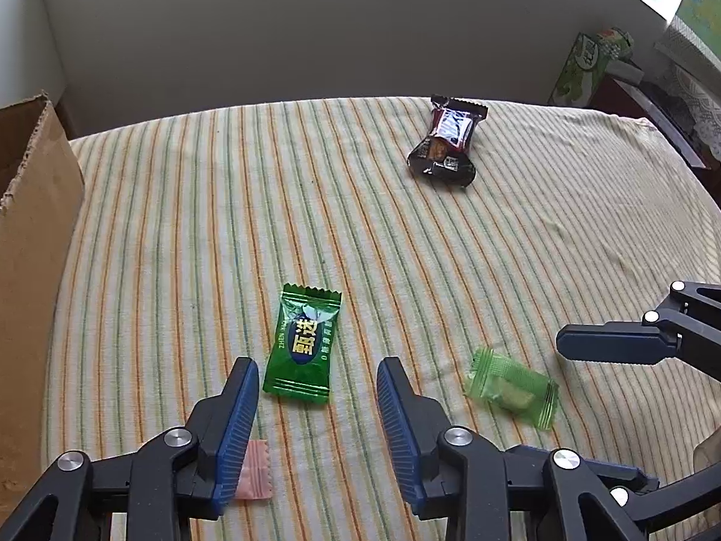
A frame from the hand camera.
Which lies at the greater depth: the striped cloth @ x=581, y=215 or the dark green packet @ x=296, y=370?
the striped cloth
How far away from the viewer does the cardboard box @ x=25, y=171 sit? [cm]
10.9 cm
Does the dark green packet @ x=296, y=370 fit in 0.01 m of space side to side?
no
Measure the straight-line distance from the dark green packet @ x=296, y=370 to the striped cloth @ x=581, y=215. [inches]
8.4 in
